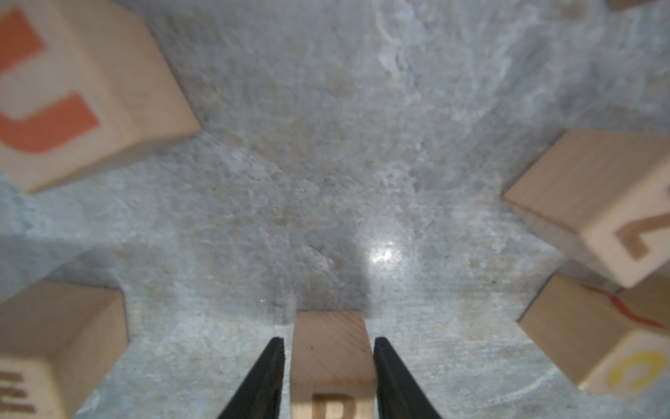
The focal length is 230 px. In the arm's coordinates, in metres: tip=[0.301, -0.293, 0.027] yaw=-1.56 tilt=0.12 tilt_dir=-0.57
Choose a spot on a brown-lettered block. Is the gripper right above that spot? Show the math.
Brown-lettered block: pixel (333, 373)
Going straight down, the gripper lands at: (330, 345)
Error right in the picture ≈ 0.000 m
Error up in the picture ≈ 0.007 m, after correcting for the viewing angle (in raw pixels, the point is below the landing spot)
Picture right, in the arm's axes = (cos(yaw), sin(yaw)) = (cos(-1.56), sin(-1.56)) = (0.011, -1.000)
Picture up, in the arm's axes = (-sin(yaw), cos(yaw)) = (1.000, 0.011)
Move = error right * picture right + error up * picture up = 0.000 * (0.011, -1.000) + 0.007 * (1.000, 0.011) = (0.007, 0.000) m
New position = tip + move = (0.301, -0.293) + (0.007, 0.000) = (0.308, -0.293) m
Distance to move = sqrt(0.007^2 + 0.000^2) = 0.007 m
Lined up (within 0.02 m)? 0.007 < 0.02, so yes
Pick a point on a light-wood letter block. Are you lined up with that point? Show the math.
Light-wood letter block: pixel (594, 316)
Going straight down, the gripper lands at: (330, 345)
Error right in the picture ≈ 0.097 m
Error up in the picture ≈ 0.017 m
Picture right, in the arm's axes = (cos(yaw), sin(yaw)) = (cos(-1.56), sin(-1.56)) = (0.011, -1.000)
Picture up, in the arm's axes = (-sin(yaw), cos(yaw)) = (1.000, 0.011)
Move = error right * picture right + error up * picture up = 0.097 * (0.011, -1.000) + 0.017 * (1.000, 0.011) = (0.018, -0.097) m
New position = tip + move = (0.301, -0.293) + (0.018, -0.097) = (0.319, -0.390) m
Distance to move = sqrt(0.018^2 + (-0.097)^2) = 0.099 m
Lined up (within 0.02 m)? 0.099 >= 0.02, so no
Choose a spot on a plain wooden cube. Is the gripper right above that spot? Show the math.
Plain wooden cube: pixel (592, 197)
Going straight down, the gripper lands at: (330, 345)
Error right in the picture ≈ 0.070 m
Error up in the picture ≈ 0.062 m
Picture right, in the arm's axes = (cos(yaw), sin(yaw)) = (cos(-1.56), sin(-1.56)) = (0.011, -1.000)
Picture up, in the arm's axes = (-sin(yaw), cos(yaw)) = (1.000, 0.011)
Move = error right * picture right + error up * picture up = 0.070 * (0.011, -1.000) + 0.062 * (1.000, 0.011) = (0.063, -0.069) m
New position = tip + move = (0.301, -0.293) + (0.063, -0.069) = (0.364, -0.362) m
Distance to move = sqrt(0.063^2 + (-0.069)^2) = 0.093 m
Lined up (within 0.02 m)? 0.093 >= 0.02, so no
